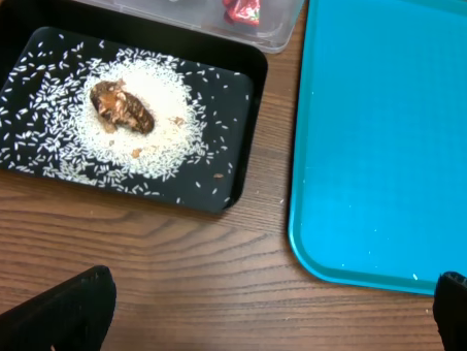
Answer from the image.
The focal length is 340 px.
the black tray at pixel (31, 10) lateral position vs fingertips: 25.5cm to the left.
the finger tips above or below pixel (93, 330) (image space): Above.
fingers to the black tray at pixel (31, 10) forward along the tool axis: 30.9cm.
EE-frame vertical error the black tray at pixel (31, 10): 6.6cm up.
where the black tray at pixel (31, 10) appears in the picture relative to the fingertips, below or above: Above.
